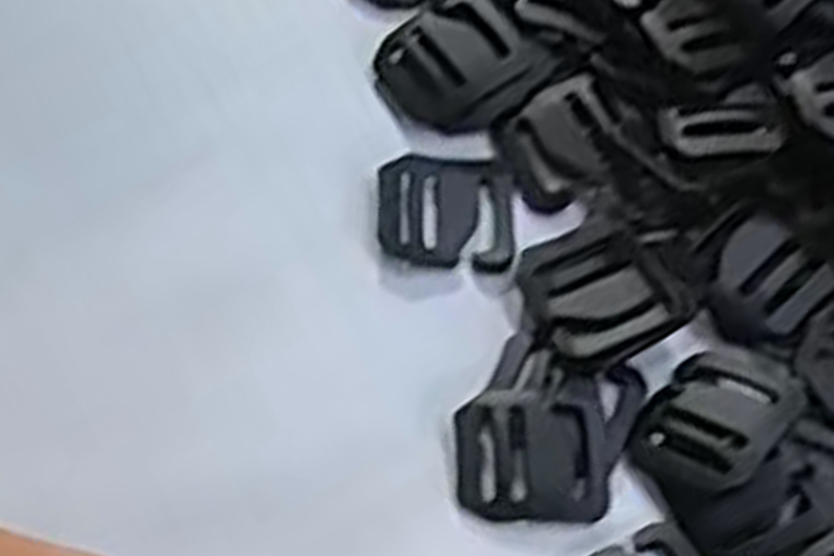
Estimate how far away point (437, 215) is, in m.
0.331
